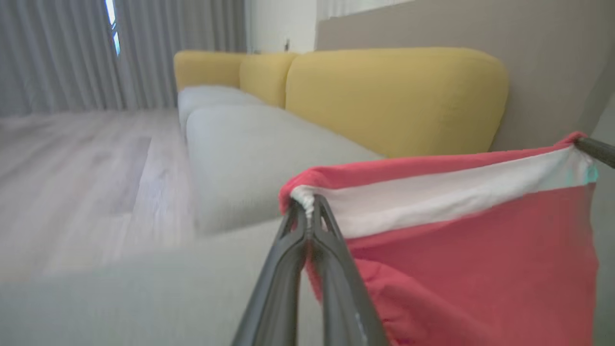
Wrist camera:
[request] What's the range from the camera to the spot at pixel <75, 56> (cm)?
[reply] around 241.9 cm
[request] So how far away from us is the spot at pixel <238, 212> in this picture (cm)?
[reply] around 49.5 cm
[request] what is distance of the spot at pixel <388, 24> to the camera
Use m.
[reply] around 1.117 m
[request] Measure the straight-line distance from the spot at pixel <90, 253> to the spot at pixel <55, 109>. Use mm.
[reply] around 2925 mm
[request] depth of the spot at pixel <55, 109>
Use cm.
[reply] around 250.1 cm
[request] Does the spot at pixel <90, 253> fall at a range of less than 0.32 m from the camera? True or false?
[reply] false
